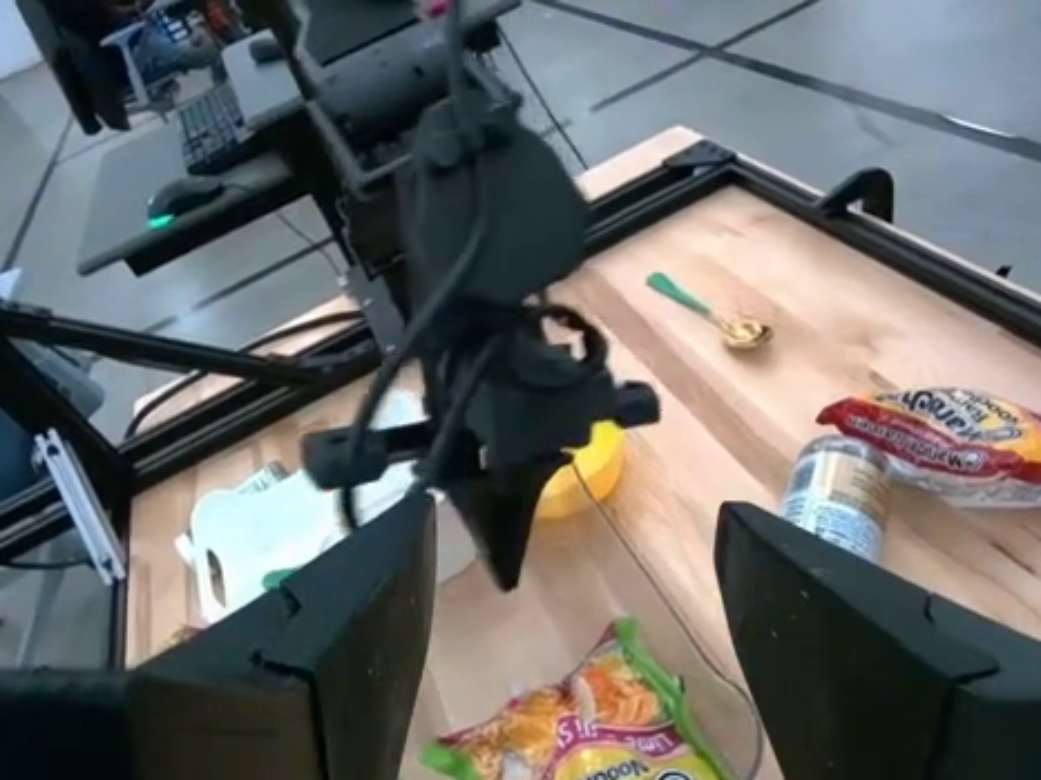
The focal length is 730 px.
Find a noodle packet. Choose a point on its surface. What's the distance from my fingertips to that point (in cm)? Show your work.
Where the fingertips would meet: pixel (582, 528), depth ≈ 10.9 cm
Noodle packet: pixel (975, 448), depth ≈ 40.2 cm
Ahead = object depth - fingertip depth = 40.2 - 10.9 = 29.3 cm
Right of the fingertips ≈ 24.8 cm
Down from the fingertips ≈ 0.6 cm
Distance = √(ahead² + right² + down²) = √(29.3² + 24.8² + 0.6²) = 38.4 cm
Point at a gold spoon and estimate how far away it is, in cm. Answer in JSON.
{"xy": [747, 334], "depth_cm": 61.2}
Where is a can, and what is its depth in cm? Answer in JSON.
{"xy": [836, 495], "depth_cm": 42.5}
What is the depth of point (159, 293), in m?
3.070
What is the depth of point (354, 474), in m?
0.323
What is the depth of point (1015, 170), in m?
2.018
